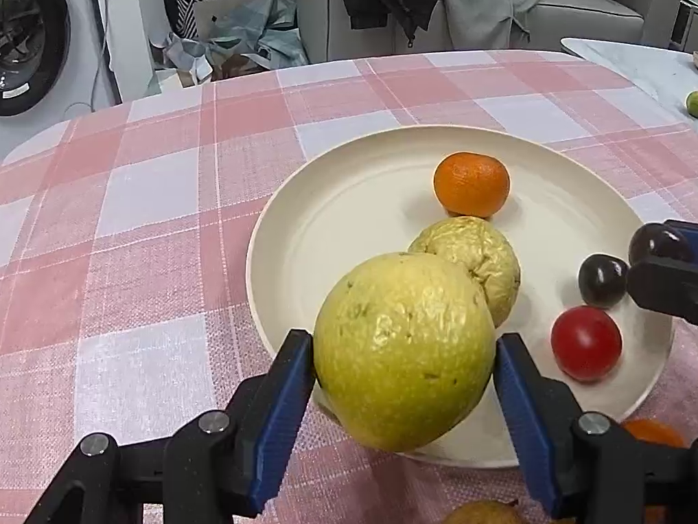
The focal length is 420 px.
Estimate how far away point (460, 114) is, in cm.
32.0
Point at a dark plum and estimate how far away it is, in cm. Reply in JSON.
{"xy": [602, 281], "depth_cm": 17.6}
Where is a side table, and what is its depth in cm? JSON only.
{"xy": [656, 75], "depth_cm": 71.7}
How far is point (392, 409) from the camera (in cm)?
9.2
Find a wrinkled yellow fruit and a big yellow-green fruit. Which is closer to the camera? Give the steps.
Wrinkled yellow fruit: at (474, 257), depth ≈ 15.2 cm
Big yellow-green fruit: at (403, 350), depth ≈ 9.3 cm
Compare the depths: 9.3 < 15.2
Closer to the camera: big yellow-green fruit
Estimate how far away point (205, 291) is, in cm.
18.6
